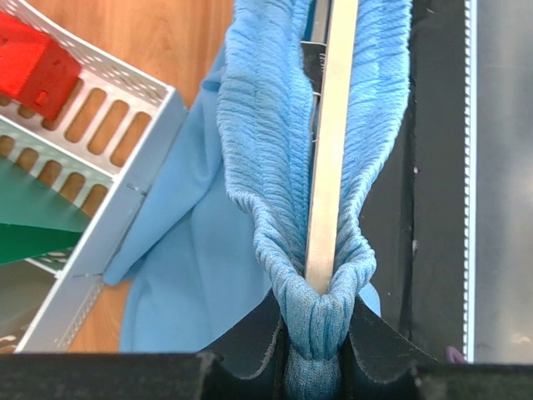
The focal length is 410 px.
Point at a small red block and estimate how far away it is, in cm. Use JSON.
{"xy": [4, 54], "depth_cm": 32.2}
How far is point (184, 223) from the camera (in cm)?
35.5
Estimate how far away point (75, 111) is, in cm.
38.4
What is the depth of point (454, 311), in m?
0.415
